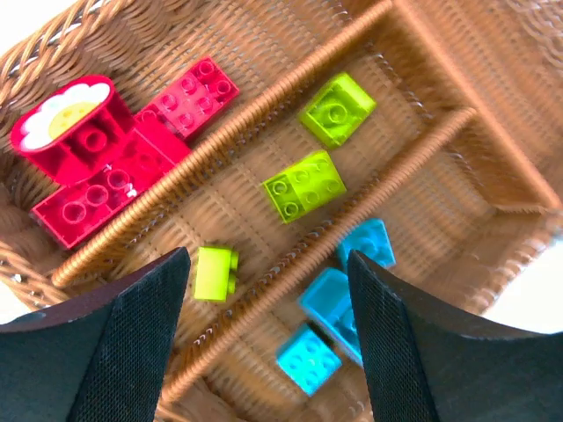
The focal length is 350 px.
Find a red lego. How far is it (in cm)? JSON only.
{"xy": [188, 105], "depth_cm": 22.1}
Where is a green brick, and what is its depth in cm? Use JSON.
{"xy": [340, 105], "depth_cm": 22.9}
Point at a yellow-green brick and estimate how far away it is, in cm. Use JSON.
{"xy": [217, 263], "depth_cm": 21.1}
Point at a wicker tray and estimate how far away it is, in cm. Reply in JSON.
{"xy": [454, 160], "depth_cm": 26.4}
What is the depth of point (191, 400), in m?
0.21
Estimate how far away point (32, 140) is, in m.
0.18
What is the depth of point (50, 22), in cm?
17.7
